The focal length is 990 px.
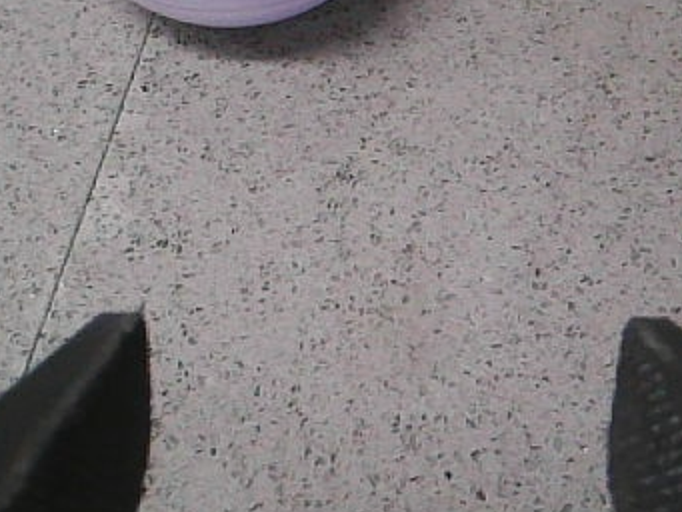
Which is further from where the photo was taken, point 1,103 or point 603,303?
point 1,103

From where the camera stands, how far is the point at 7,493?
0.082 m

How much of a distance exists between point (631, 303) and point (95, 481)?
237 millimetres

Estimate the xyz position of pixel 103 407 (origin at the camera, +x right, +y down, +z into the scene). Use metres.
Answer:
(-0.023, 0.015, 0.103)

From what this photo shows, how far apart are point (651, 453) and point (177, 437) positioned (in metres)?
0.207

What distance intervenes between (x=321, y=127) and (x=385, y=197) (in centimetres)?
3.7

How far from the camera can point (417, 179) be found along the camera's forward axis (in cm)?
33.6

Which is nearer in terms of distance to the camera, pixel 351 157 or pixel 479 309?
pixel 479 309

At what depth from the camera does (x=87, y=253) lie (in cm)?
32.8

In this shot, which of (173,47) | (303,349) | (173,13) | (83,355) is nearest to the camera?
(83,355)

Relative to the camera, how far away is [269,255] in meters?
0.325

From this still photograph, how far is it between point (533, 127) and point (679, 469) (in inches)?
10.04

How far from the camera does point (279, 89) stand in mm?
357

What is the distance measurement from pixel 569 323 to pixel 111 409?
0.733 ft

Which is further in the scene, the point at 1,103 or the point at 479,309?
the point at 1,103

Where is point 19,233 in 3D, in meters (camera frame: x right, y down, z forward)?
(-0.105, -0.008, 0.334)

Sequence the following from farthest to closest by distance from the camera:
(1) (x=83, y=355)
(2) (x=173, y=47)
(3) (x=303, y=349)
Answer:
1. (2) (x=173, y=47)
2. (3) (x=303, y=349)
3. (1) (x=83, y=355)

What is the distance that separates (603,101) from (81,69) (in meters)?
0.191

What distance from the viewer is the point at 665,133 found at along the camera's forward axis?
13.42 inches

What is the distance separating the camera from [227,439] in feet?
0.970

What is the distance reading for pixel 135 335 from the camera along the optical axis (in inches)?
4.40

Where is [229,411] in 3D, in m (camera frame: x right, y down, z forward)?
(-0.032, 0.045, 0.300)

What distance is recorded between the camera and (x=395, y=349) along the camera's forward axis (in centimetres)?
30.6
